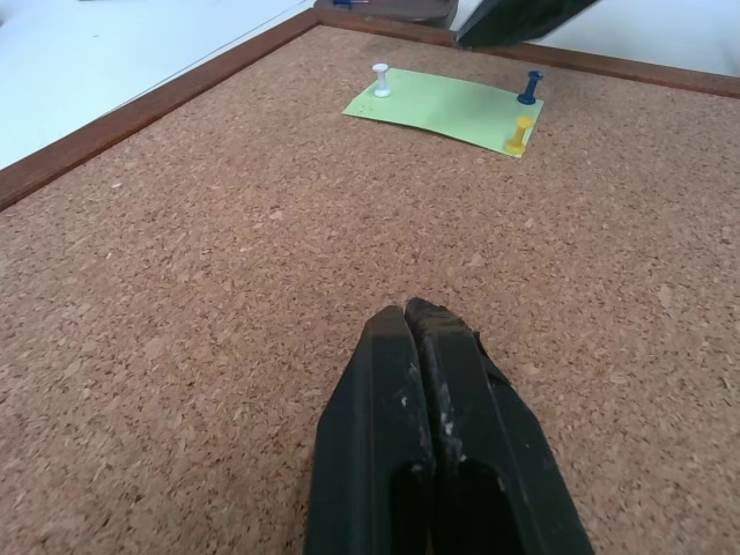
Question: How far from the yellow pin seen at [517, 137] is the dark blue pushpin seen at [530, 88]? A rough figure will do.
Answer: About 4cm.

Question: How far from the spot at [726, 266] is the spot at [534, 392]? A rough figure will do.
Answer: About 8cm.

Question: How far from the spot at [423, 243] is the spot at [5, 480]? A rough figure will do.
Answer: About 11cm.

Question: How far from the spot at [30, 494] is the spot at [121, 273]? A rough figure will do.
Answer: About 6cm.

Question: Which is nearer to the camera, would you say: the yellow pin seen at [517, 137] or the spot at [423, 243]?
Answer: That would be the spot at [423, 243].

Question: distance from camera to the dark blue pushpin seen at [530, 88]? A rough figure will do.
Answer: It's roughly 19cm from the lens.

